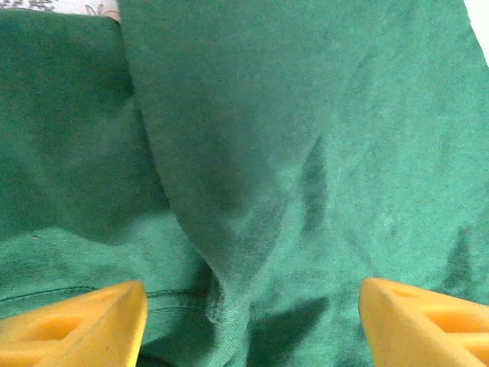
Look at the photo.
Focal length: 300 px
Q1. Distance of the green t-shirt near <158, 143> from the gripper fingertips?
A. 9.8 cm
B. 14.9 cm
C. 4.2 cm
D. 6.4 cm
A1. D.

